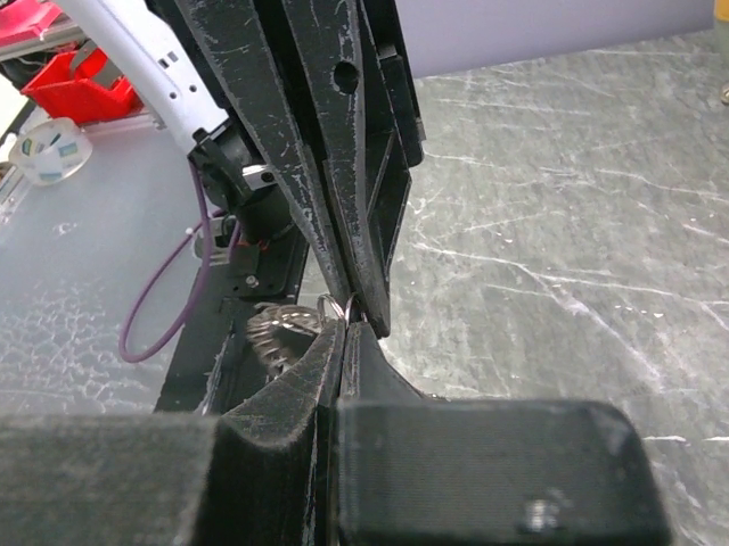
how far away is pixel (581, 156) from the camera in this shot

about 52.3cm

How far back is pixel (228, 193) relative to pixel (309, 90), as seen by the camera?

about 31.7cm

How far off is pixel (476, 349) from whoever took this picture?

about 42.0cm

From the camera's point of view, is pixel (661, 49) or pixel (409, 367) farther away?

pixel (661, 49)

How far does pixel (706, 479) lie from the point of view of this shot?

about 32.1cm

dist pixel (706, 479) to pixel (581, 156)?

about 33.0cm

Find the distance between pixel (476, 349) and pixel (228, 193).

about 27.0cm

What's the straight distance from pixel (309, 90) over to pixel (661, 49)?

about 62.5cm

